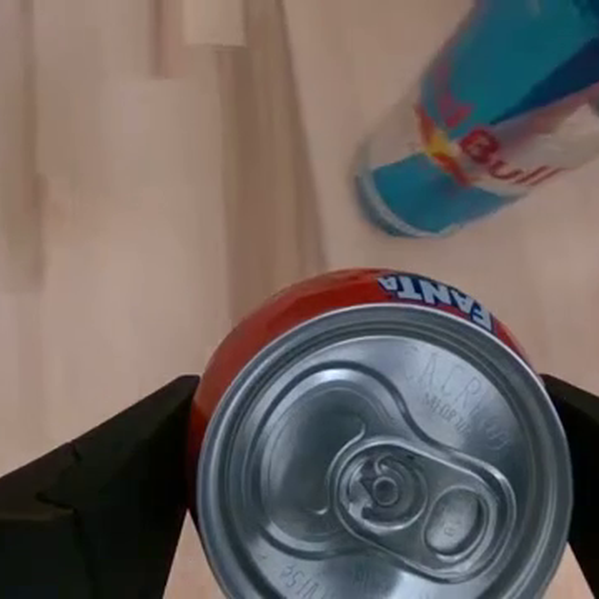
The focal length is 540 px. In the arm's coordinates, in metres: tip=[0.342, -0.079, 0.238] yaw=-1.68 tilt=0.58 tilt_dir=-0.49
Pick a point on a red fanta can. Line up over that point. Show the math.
Red fanta can: at (385, 450)
Spot straight below the gripper: (372, 394)
Error right in the picture ≈ -0.007 m (measured in the arm's xy plane; from this camera angle, the point appears right of the landing spot)
Error up in the picture ≈ -0.008 m
Picture right, in the arm's axes = (cos(yaw), sin(yaw)) = (cos(-1.68), sin(-1.68)) = (-0.109, -0.994)
Picture up, in the arm's axes = (-sin(yaw), cos(yaw)) = (0.994, -0.109)
Move = error right × picture right + error up × picture up = -0.007 × (-0.109, -0.994) + (-0.008) × (0.994, -0.109) = (-0.007, 0.008) m
Target = tip + move = (0.342, -0.079) + (-0.007, 0.008) = (0.335, -0.071) m
Length of the move = √((-0.007)² + 0.008²) = 0.011 m
Lined up before moving (within 0.02 m)? 0.011 < 0.02, so yes
